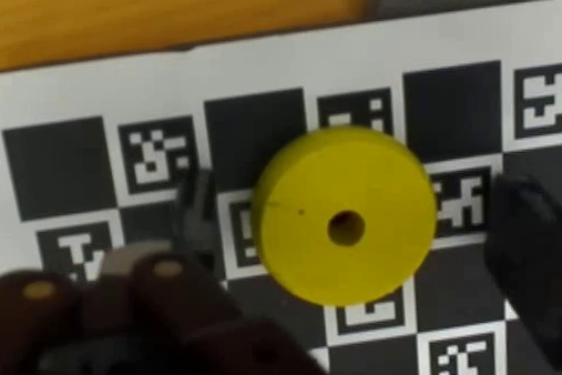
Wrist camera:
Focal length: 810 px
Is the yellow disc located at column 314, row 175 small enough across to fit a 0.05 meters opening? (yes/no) Yes.
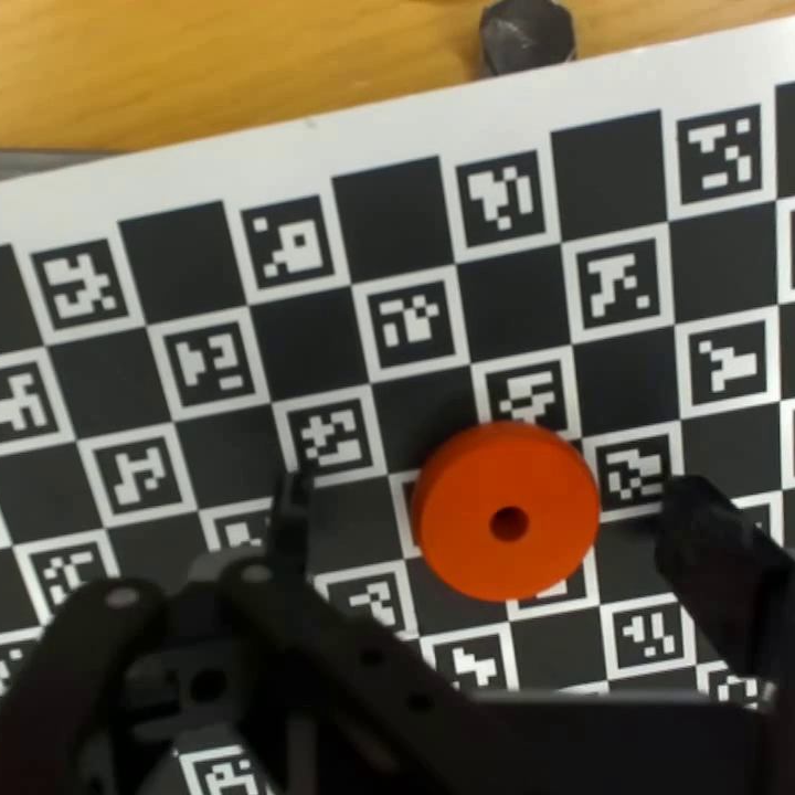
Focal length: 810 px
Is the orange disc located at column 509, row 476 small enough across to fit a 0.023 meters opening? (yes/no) No.
